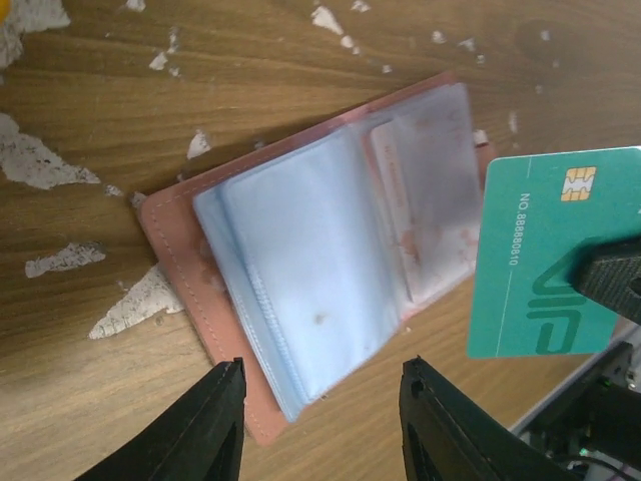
(1) Range to the spot at x=324, y=235?
(a) 15 centimetres (b) 134 centimetres (c) 64 centimetres (d) 31 centimetres
Solution: a
(2) distance from the spot at x=75, y=314 to the teal credit card at x=546, y=266?
(a) 27 centimetres (b) 15 centimetres
Solution: b
(3) Between the spot at x=75, y=314 and the teal credit card at x=546, y=266, which is at greater depth?
(a) the teal credit card at x=546, y=266 (b) the spot at x=75, y=314
Solution: a
(4) In terms of distance to the camera, which is greater: the spot at x=19, y=426 or the spot at x=599, y=23?
(a) the spot at x=19, y=426 (b) the spot at x=599, y=23
Solution: b
(5) If I'm looking through this camera, how far away is the spot at x=39, y=225?
(a) 7 centimetres (b) 15 centimetres (c) 10 centimetres
Solution: c
(6) From this vantage point, how far off is the spot at x=60, y=154?
(a) 10 centimetres (b) 2 centimetres (c) 5 centimetres
Solution: a
